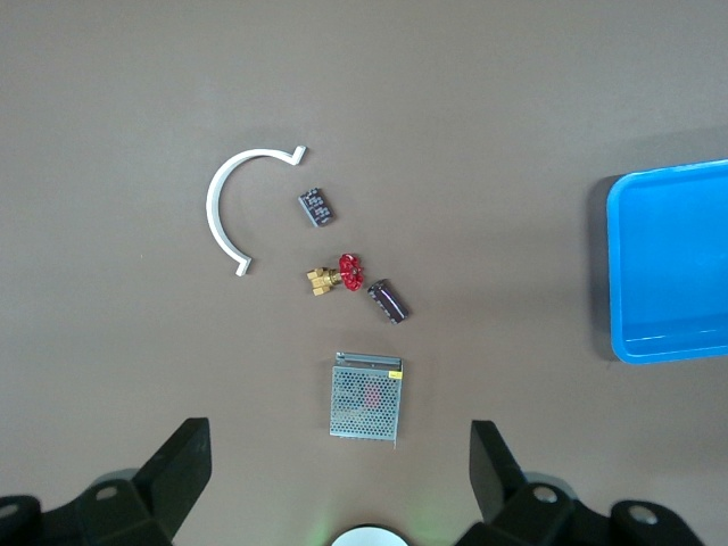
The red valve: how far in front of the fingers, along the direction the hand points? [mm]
431 mm

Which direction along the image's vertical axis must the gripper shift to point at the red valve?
up

